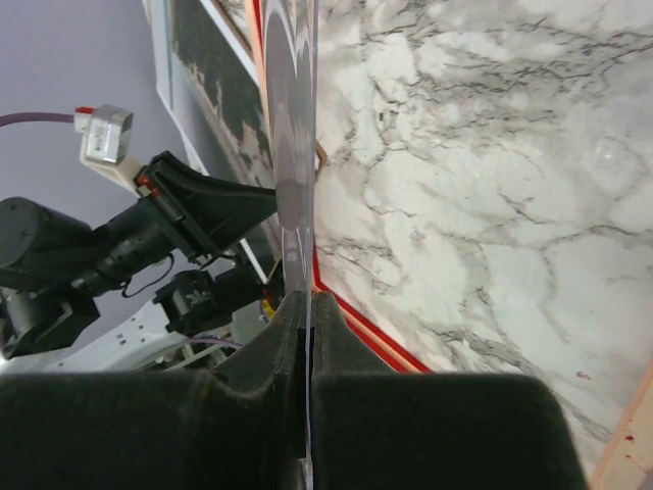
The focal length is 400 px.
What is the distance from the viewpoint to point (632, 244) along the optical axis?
0.571 ft

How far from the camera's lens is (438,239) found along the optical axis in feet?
0.90

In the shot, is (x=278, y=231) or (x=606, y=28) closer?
(x=606, y=28)

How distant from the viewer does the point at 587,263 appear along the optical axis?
194 millimetres

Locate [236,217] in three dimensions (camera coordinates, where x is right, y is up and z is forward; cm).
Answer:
(-8.9, 2.8, 38.6)

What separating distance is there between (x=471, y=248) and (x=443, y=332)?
8.7cm

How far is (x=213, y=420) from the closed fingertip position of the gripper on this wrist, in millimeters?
113

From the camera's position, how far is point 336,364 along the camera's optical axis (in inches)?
3.13

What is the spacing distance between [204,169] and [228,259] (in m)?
0.15

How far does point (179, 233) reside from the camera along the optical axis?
14.16 inches

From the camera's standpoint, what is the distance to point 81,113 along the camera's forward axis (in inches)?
12.62

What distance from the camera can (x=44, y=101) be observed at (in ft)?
2.02

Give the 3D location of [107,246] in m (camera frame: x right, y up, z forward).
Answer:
(-0.203, 0.001, 0.365)

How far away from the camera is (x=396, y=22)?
0.759 ft

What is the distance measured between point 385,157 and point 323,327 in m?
0.21

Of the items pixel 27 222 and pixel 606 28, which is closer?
pixel 606 28

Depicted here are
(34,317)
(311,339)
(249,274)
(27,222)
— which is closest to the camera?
(311,339)

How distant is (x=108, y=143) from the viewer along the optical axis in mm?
314

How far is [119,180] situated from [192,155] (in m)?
0.36

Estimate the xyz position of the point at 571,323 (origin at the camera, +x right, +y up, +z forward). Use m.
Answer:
(0.131, -0.041, 0.214)

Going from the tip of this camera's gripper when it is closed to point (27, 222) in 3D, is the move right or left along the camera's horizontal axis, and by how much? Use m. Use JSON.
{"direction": "left", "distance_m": 0.224}

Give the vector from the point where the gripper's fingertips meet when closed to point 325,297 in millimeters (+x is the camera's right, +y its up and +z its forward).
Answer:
(5, 3, -18)

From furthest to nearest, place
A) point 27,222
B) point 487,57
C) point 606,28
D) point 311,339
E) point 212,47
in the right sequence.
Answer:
1. point 212,47
2. point 27,222
3. point 487,57
4. point 606,28
5. point 311,339

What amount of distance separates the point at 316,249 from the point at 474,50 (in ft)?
0.89

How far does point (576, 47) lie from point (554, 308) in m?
0.13

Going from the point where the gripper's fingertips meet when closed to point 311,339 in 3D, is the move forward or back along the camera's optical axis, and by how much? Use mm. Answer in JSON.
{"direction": "back", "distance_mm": 53}

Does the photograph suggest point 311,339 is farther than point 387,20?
No
